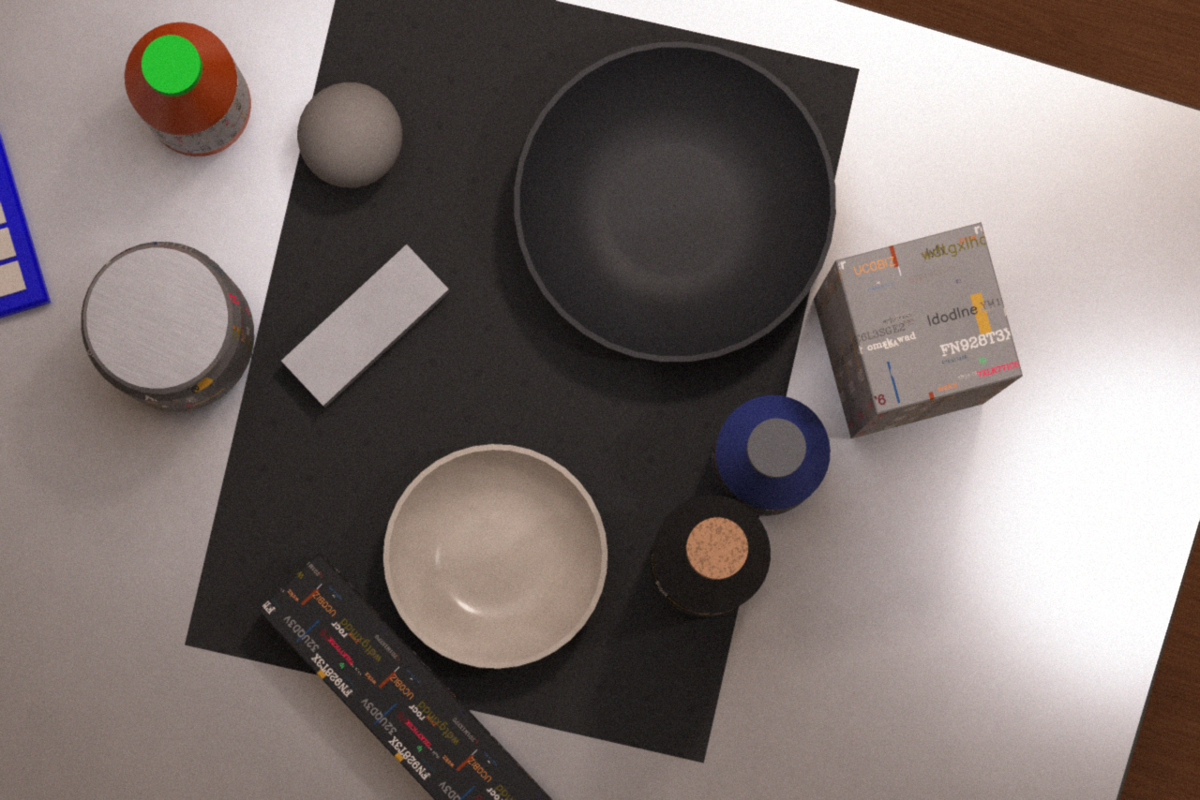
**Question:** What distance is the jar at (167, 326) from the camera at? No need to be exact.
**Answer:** 2.2 m.

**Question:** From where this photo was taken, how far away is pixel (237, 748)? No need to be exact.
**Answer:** 2.3 m.

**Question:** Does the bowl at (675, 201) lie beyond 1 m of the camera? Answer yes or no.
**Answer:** Yes.

